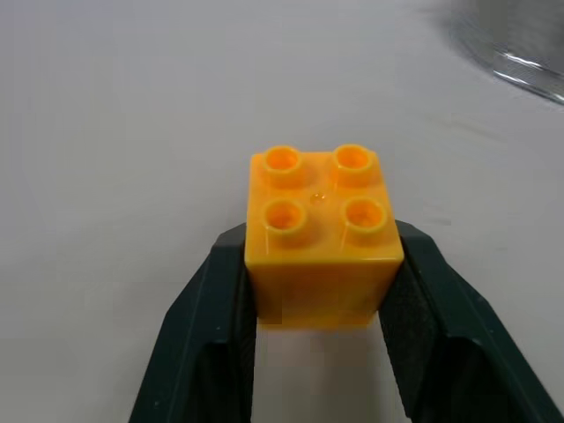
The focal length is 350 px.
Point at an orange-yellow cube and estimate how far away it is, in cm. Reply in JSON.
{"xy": [323, 253], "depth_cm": 7.0}
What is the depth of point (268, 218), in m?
0.073
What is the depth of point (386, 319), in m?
0.080
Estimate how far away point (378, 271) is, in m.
0.072
